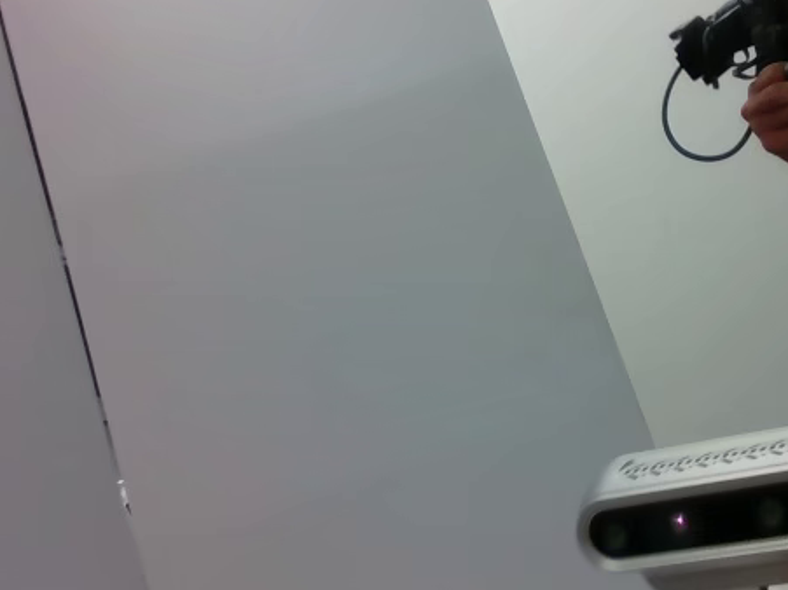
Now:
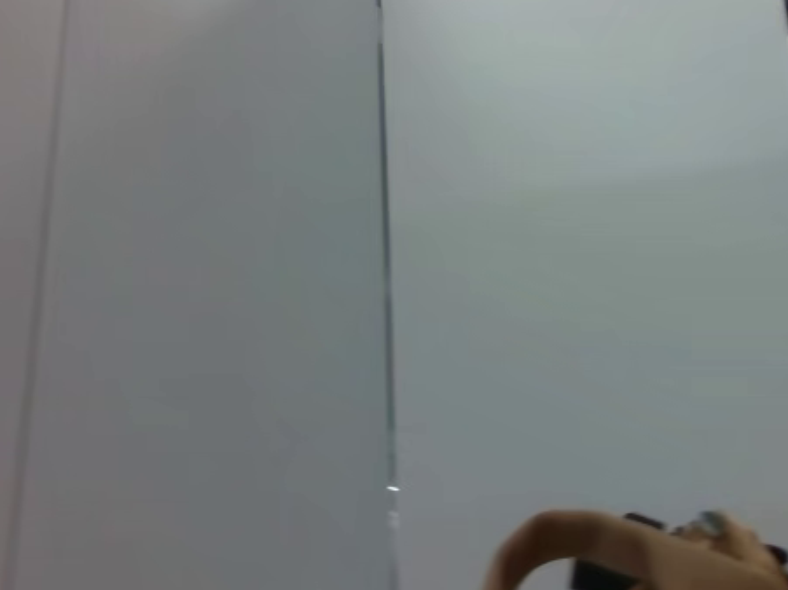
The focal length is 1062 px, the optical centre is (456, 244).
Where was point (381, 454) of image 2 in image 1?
[98, 475]
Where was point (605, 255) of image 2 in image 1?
[314, 201]
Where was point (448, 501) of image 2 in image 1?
[189, 508]
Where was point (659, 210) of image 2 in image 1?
[364, 142]
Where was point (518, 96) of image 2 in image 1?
[178, 35]
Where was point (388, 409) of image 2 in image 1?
[96, 421]
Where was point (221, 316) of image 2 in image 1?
out of view
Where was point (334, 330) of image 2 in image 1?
[10, 348]
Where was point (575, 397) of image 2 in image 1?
[311, 362]
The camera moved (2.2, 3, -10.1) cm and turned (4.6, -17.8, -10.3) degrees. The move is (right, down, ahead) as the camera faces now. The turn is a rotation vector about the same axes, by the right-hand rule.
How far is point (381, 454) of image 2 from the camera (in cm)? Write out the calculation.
Same point in image 1: (98, 475)
Lens distortion: small
Corrected for the turn = (98, 475) rotated by (-4.6, 17.8, 10.3) degrees = (395, 513)
Shift in y = 513 - 454 = 59 px
Pixels from centre = 513 - 244 = 269 px
Depth = (focal length · move down - pixels from centre · move ahead) / shift = (1062 · 3 - 269 · (-10.1)) / 59 = (3186 - (-2716.9)) / 59 = 5902.9 / 59 = 100.0 cm
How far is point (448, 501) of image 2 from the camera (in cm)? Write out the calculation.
Same point in image 1: (189, 508)
Lens distortion: small
Corrected for the turn = (189, 508) rotated by (-4.6, 17.8, 10.3) degrees = (471, 567)
Shift in y = 567 - 501 = 66 px
Pixels from centre = 567 - 244 = 323 px
Depth = (focal length · move down - pixels from centre · move ahead) / shift = (1062 · 3 - 323 · (-10.1)) / 66 = (3186 - (-3262.3)) / 66 = 6448.3 / 66 = 97.7 cm
